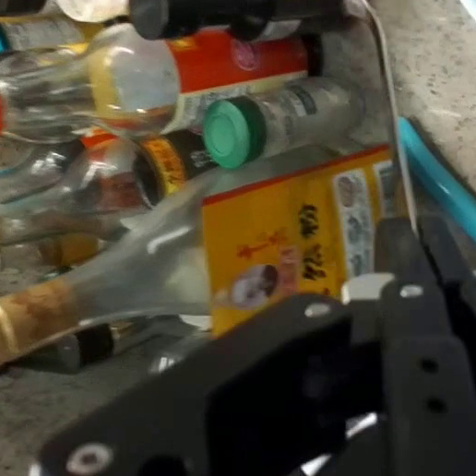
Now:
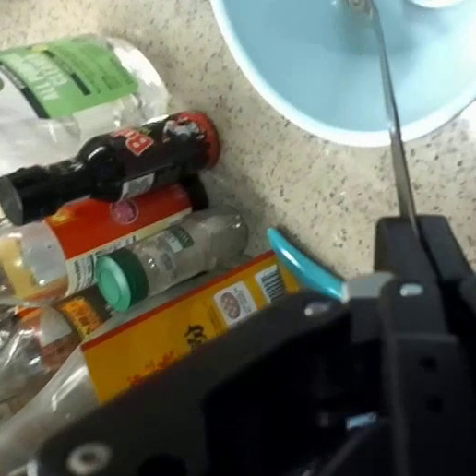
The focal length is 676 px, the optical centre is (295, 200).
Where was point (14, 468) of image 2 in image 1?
[88, 318]
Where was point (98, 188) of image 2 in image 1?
[243, 20]
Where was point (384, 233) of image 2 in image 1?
on the gripper
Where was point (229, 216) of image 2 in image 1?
[349, 91]
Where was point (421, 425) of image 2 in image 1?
on the gripper
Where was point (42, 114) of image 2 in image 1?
out of view
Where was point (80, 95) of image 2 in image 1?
out of view
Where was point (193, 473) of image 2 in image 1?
on the gripper
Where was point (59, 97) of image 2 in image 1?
out of view
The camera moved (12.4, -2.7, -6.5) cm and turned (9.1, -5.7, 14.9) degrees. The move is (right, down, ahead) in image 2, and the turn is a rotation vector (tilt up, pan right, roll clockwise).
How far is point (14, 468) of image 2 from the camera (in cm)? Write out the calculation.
In image 1: (88, 318)
Lens distortion: small
With the camera's turn undone = (88, 318) rotated by (-9.1, 5.7, -14.9) degrees = (203, 470)
Shift in x = 203 - 14 = 189 px
Pixels from centre = 203 - 295 = -92 px
Depth = (focal length × move right - pixels from centre × move ahead) / shift = (676 × 12.4 - (-92) × (-6.5)) / 189 = (8382.4 - 598) / 189 = 7784.4 / 189 = 41.2 cm
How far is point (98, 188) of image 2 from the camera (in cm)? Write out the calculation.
In image 1: (243, 20)
Lens distortion: small
With the camera's turn undone = (243, 20) rotated by (-9.1, 5.7, -14.9) degrees = (281, 141)
Shift in x = 281 - 98 = 183 px
Pixels from centre = 281 - 295 = -14 px
Depth = (focal length × move right - pixels from centre × move ahead) / shift = (676 × 12.4 - (-14) × (-6.5)) / 183 = (8382.4 - 91) / 183 = 8291.4 / 183 = 45.3 cm
